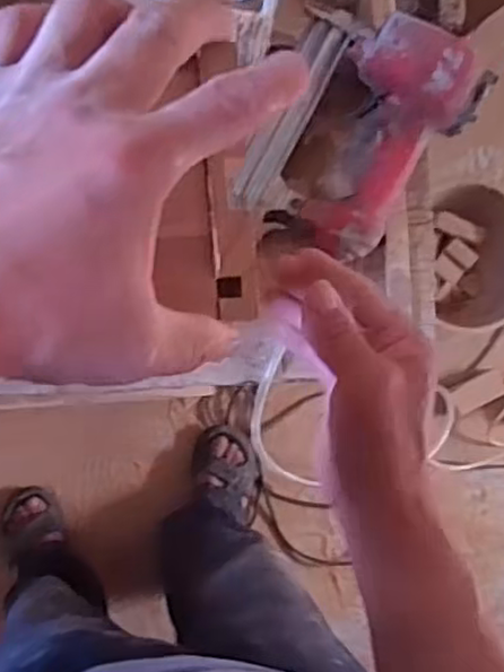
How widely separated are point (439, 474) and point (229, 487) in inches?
16.53

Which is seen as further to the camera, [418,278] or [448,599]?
[418,278]

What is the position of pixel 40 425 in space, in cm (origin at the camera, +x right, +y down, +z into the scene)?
(-38.3, 16.2, 132.7)

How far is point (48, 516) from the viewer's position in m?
1.283

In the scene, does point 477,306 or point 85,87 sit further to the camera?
point 477,306

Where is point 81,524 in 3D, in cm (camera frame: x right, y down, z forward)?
(-31.5, 35.0, 134.8)

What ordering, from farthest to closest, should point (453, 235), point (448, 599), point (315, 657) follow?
point (453, 235), point (315, 657), point (448, 599)

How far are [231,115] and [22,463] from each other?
3.916 feet

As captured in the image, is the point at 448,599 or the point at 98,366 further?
the point at 448,599

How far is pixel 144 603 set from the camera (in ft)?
4.379

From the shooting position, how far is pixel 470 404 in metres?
1.471

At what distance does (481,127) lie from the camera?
1.523 metres

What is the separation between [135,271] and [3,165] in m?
0.052

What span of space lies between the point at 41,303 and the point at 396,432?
0.667 feet

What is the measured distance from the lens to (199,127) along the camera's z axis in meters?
0.248

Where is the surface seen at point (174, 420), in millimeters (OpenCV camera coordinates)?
(-145, 159, 1379)

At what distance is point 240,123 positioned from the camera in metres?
0.257

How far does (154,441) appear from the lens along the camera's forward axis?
1369mm

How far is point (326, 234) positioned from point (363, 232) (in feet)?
0.112

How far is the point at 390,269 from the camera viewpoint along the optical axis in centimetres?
70.7

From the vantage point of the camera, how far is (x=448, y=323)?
153.0 centimetres

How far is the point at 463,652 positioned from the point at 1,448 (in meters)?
1.117

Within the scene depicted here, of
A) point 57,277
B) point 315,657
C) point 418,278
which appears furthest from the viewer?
point 418,278
